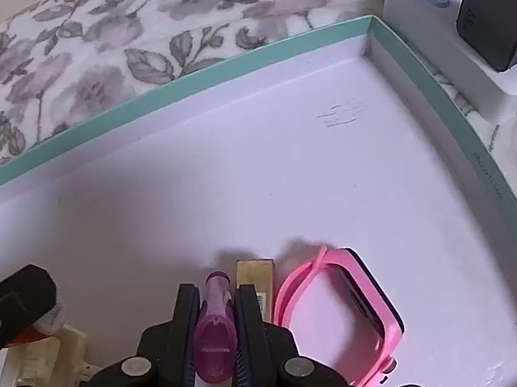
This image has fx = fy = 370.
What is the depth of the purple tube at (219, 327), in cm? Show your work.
Actual size ~ 1.1 cm
Edges: (195, 327), (235, 327)
Apparent size = 235 - 195 = 40 px
Distance from the camera = focal length * actual size / apparent size = 370 * 1.1 / 40 = 10.2 cm
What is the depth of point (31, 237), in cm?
21.5
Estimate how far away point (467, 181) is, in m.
0.156
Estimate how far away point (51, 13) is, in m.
0.341
